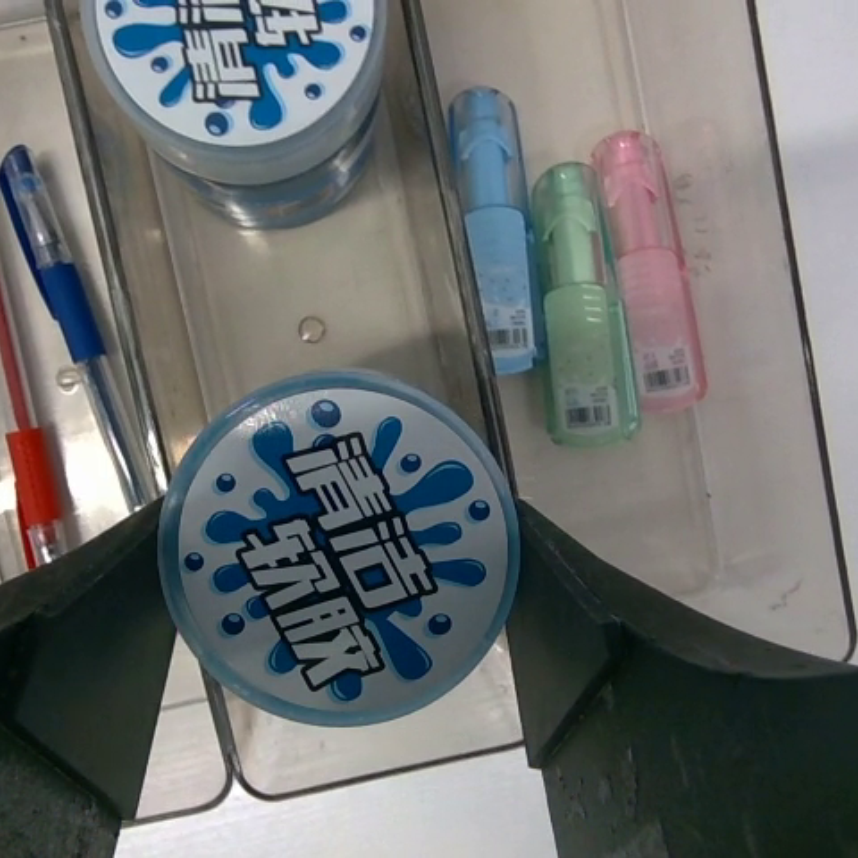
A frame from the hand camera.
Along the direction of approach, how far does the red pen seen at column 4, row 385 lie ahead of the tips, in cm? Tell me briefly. Approximately 7.0 cm.
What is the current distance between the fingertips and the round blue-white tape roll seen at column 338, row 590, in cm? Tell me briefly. Around 3.0 cm, I'd say.
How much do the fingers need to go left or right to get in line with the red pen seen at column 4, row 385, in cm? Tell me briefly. Probably 11.1 cm to the left.
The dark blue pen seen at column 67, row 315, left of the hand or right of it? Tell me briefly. Left, judging by the image.
